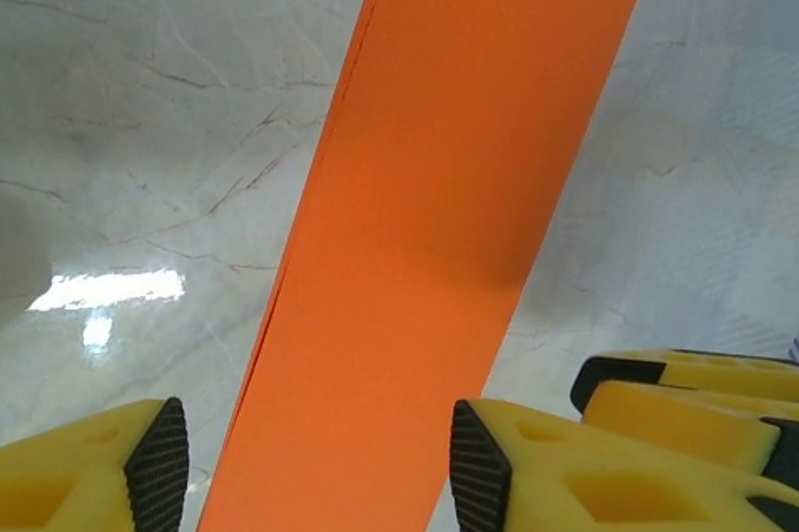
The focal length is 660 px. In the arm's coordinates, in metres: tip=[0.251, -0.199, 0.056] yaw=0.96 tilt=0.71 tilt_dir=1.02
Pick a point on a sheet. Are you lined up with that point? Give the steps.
Sheet: at (438, 216)
Going straight down, the gripper lands at: (172, 310)
Offset right in the image ≈ 0.074 m
Offset up in the image ≈ -0.004 m
Image right, in the arm's axes = (cos(yaw), sin(yaw)) = (cos(0.96), sin(0.96)) = (0.574, 0.819)
Image up, in the arm's axes = (-sin(yaw), cos(yaw)) = (-0.819, 0.574)
Move = offset right × image right + offset up × image up = 0.074 × (0.574, 0.819) + (-0.004) × (-0.819, 0.574) = (0.046, 0.058) m
Goal = tip + move = (0.251, -0.199) + (0.046, 0.058) = (0.297, -0.141) m
Length of the move = √(0.046² + 0.058²) = 0.074 m
Lined up (within 0.02 m)? 0.074 ≥ 0.02, so no
